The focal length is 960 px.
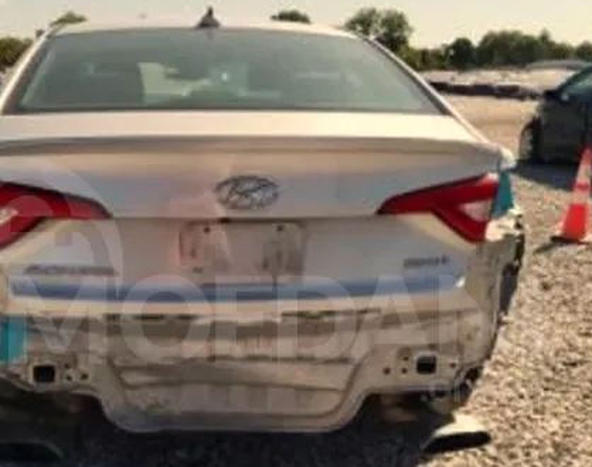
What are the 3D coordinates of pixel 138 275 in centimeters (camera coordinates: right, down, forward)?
(-45, 12, 273)

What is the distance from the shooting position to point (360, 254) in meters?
2.86

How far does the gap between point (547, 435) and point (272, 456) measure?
3.97ft

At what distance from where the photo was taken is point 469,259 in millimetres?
2981

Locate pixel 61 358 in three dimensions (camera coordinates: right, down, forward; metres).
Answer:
(-0.69, 0.37, 2.77)

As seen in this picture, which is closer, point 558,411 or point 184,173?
point 184,173

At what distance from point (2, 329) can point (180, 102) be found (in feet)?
3.53

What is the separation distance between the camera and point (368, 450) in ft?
12.9

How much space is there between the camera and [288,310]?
2810 mm

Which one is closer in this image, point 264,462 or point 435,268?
point 435,268

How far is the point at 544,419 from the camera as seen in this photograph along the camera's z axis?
430cm

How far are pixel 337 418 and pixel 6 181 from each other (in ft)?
4.03

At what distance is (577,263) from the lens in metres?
7.49

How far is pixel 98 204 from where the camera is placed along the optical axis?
268 centimetres

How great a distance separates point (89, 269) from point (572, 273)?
16.9ft

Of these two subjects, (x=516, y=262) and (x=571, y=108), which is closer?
(x=516, y=262)

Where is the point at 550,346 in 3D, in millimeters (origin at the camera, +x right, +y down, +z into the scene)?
(1400, 624, 5376)

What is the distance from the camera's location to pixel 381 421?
3157 mm

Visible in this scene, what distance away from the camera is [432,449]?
3.24 metres

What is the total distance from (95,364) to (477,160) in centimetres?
132

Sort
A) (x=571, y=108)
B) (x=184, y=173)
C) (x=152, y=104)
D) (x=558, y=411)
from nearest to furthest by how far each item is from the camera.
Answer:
(x=184, y=173) < (x=152, y=104) < (x=558, y=411) < (x=571, y=108)

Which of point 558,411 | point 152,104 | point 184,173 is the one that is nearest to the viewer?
point 184,173

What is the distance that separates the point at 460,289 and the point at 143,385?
101cm
